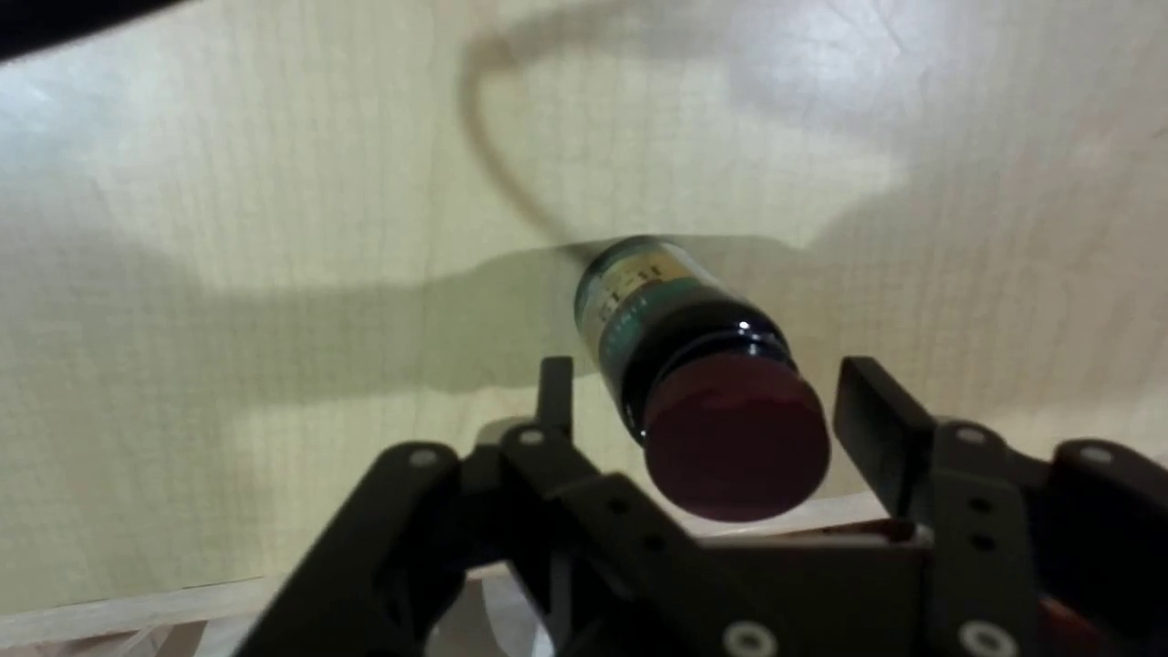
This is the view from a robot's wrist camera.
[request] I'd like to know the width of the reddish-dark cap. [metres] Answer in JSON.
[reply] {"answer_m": 0.040}
